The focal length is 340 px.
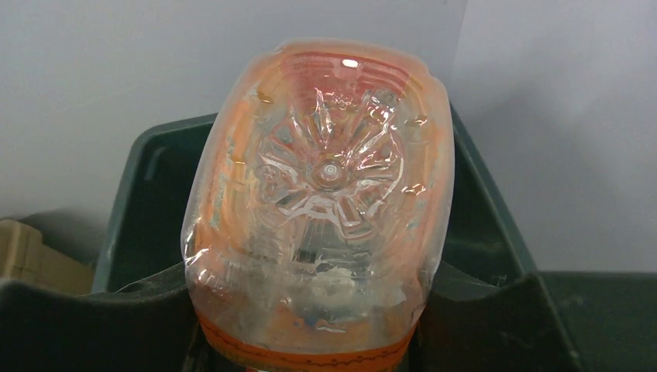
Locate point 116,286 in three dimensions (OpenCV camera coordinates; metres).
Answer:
(-0.149, 0.069, 0.227)

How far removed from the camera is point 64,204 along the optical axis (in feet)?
1.66

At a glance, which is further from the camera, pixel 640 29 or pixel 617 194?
pixel 617 194

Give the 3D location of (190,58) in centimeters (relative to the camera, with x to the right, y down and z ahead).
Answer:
(-16.9, -14.8, 39.4)

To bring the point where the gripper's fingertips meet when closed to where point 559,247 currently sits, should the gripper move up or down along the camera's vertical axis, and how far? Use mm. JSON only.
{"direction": "down", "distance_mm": 65}

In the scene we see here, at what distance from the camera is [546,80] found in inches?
14.66

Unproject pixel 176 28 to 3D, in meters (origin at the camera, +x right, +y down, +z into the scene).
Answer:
(-0.172, -0.170, 0.362)

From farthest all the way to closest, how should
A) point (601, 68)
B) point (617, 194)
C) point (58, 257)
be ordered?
1. point (58, 257)
2. point (617, 194)
3. point (601, 68)

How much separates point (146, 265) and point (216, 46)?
0.856 feet

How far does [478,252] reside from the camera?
9.54 inches

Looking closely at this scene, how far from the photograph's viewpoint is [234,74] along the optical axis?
42.9 centimetres

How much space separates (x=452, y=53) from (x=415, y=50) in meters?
0.07

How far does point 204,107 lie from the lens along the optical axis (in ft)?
1.48

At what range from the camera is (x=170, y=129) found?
293mm

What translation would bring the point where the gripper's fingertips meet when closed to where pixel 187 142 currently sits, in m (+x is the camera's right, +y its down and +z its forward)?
(-0.127, -0.057, 0.152)

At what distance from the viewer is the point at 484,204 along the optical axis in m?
0.23

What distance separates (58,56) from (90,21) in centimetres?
5.5

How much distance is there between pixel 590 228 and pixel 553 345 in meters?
0.45

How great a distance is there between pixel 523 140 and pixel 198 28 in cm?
42.5

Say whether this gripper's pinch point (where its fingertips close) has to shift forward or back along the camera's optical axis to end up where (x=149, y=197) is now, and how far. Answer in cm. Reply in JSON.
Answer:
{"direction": "forward", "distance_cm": 13.3}

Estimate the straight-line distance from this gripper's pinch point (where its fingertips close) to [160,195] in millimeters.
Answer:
210

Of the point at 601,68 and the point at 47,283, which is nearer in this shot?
the point at 601,68

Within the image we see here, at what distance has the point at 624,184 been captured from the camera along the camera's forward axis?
32.6 centimetres

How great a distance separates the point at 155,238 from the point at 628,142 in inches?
16.96

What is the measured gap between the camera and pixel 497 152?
20.05 inches

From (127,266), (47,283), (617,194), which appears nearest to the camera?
(127,266)

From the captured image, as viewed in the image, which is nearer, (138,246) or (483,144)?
(138,246)
